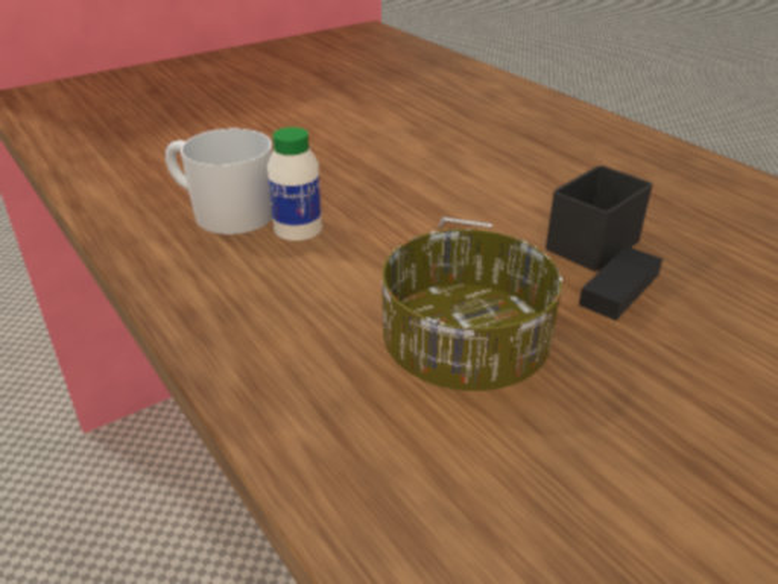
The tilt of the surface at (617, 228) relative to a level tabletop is 90°.
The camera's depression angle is 35°.
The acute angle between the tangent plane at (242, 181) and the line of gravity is 1°.
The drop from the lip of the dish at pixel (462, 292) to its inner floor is 5.0 centimetres.
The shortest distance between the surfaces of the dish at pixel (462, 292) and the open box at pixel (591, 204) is 7.7 centimetres.
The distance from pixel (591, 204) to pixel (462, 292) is 17.3 centimetres.
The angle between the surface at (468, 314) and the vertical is 90°.
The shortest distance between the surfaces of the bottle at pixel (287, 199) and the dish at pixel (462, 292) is 12.5 centimetres.
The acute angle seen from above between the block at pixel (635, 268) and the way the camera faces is 39°.
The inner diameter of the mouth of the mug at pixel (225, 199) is 7.7 centimetres.
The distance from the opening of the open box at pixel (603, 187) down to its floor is 5.3 centimetres.
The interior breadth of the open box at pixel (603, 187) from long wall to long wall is 4.8 centimetres.
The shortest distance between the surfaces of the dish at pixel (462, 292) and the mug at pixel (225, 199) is 16.9 centimetres.
